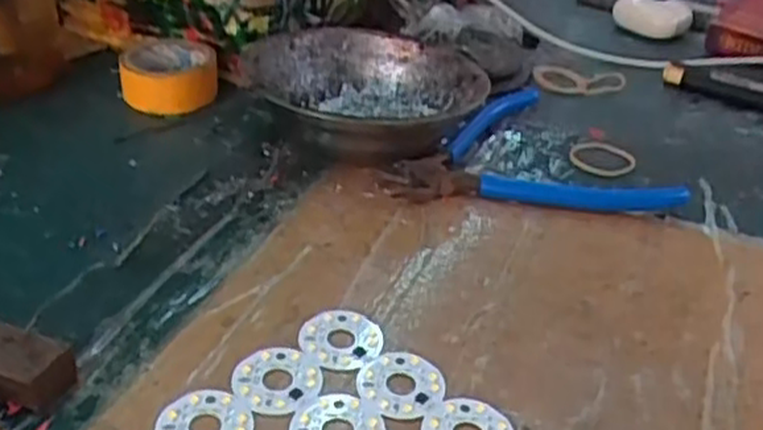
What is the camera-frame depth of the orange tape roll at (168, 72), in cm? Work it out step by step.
Edge pixels: (119, 77), (218, 77)
Physical size across the line of sight ≈ 5.7 cm
Size in the image = 218 - 119 = 99 px
Focal length ≈ 800 px
Depth = focal length · physical size / size in the image = 800 · 5.7 / 99 = 46.1 cm
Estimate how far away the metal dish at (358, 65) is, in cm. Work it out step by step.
Edge pixels: (240, 81), (490, 81)
Physical size across the line of sight ≈ 13.4 cm
Size in the image = 490 - 240 = 250 px
Depth = focal length · physical size / size in the image = 800 · 13.4 / 250 = 42.9 cm
